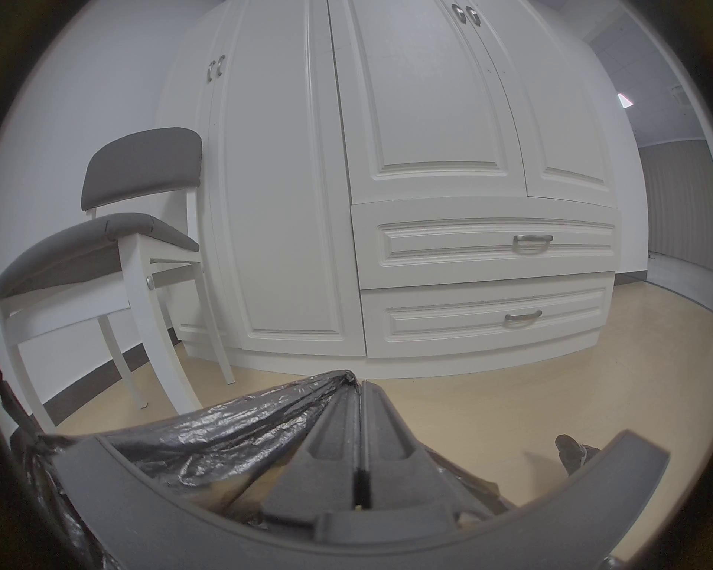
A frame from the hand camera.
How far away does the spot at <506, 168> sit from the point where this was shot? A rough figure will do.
About 0.31 m.

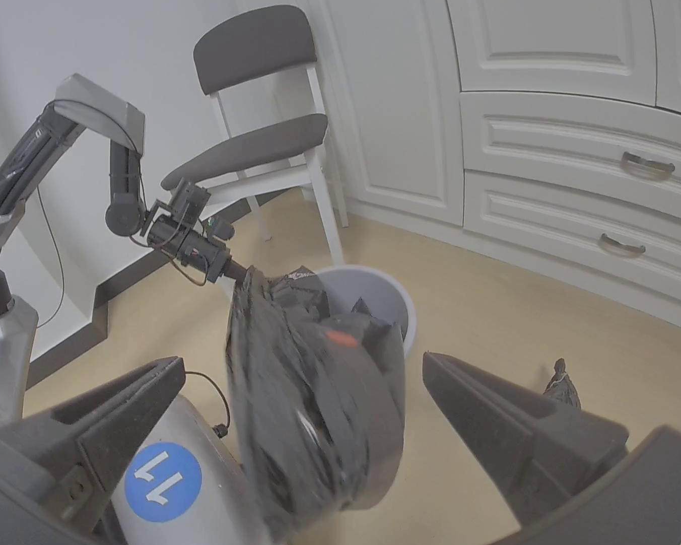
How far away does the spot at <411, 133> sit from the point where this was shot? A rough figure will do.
About 0.63 m.

